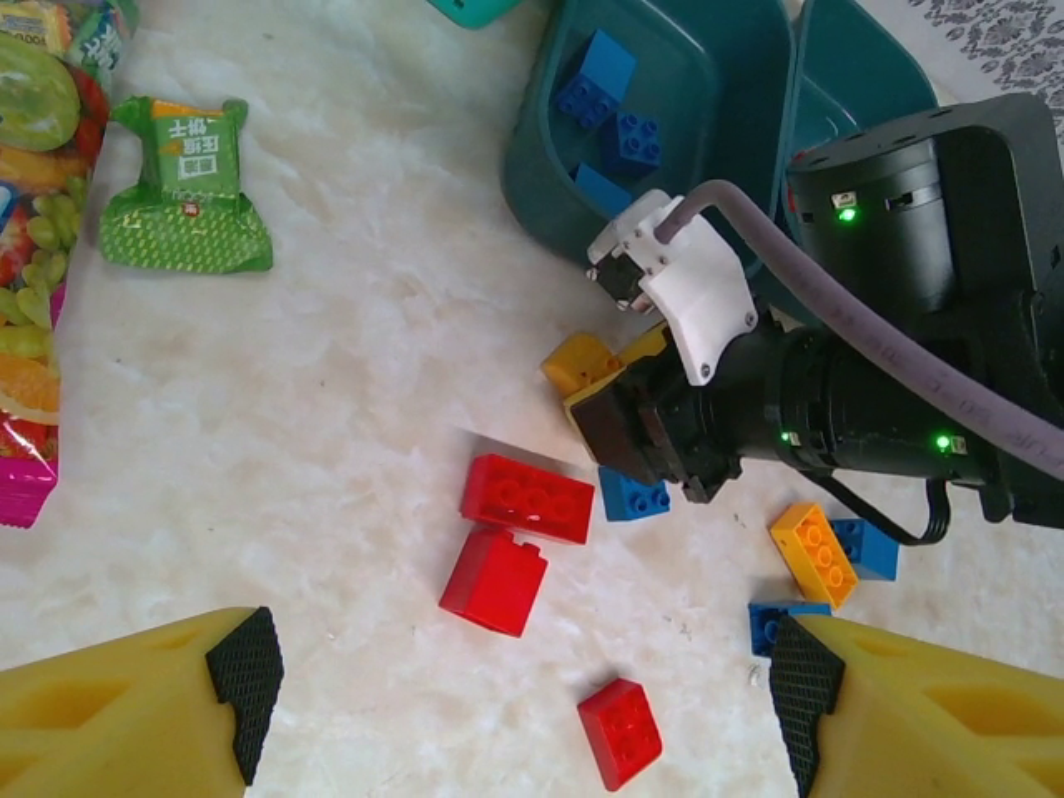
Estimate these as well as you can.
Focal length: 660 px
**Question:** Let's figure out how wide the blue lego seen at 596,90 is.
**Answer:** 0.032m

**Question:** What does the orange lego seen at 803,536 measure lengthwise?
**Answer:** 0.072m

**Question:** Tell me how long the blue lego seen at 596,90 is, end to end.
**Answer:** 0.048m

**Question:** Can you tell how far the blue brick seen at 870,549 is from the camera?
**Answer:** 0.434m

